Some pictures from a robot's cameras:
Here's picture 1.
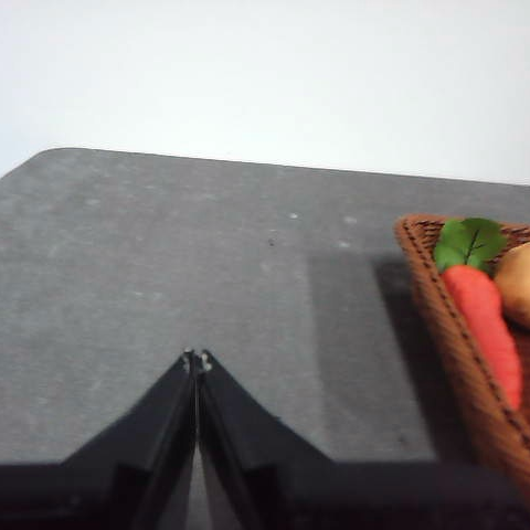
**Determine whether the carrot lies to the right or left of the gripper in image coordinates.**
Right.

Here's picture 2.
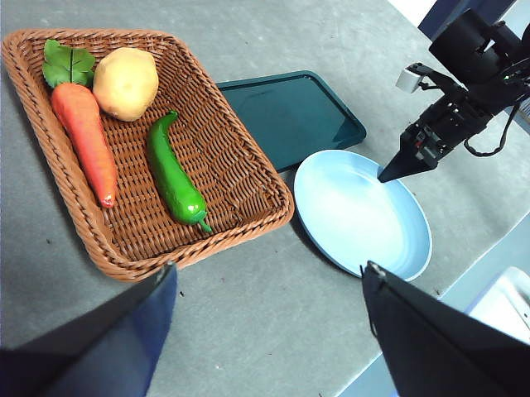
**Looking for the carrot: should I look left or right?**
Left.

